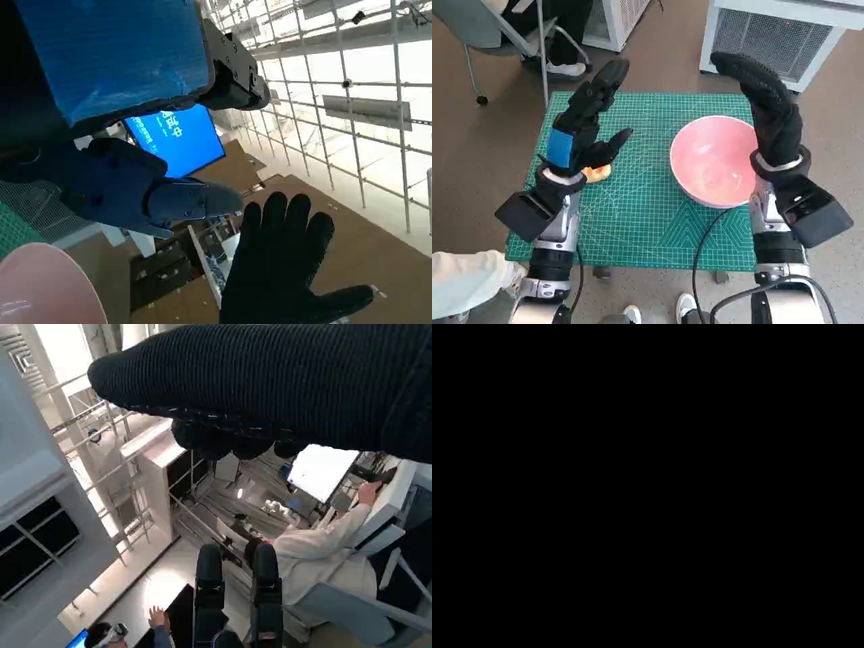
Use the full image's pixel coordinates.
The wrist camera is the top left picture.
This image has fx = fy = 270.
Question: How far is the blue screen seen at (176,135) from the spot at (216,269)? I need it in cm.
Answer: Approximately 254 centimetres

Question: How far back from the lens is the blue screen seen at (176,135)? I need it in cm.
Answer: Approximately 115 centimetres

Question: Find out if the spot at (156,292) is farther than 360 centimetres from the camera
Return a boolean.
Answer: False

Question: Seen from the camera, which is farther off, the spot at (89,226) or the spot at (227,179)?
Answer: The spot at (227,179)

